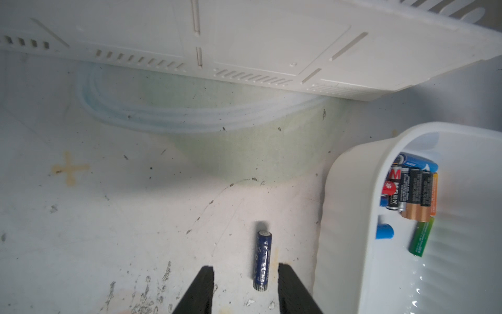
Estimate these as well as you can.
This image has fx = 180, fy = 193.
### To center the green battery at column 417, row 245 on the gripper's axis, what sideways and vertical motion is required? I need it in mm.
Right by 185 millimeters and down by 68 millimeters

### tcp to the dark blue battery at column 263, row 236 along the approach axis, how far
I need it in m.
0.049 meters

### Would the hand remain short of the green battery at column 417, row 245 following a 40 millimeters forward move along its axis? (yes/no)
Yes

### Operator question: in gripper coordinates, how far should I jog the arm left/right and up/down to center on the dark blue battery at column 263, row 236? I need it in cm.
Right by 1.5 centimeters and down by 3.2 centimeters

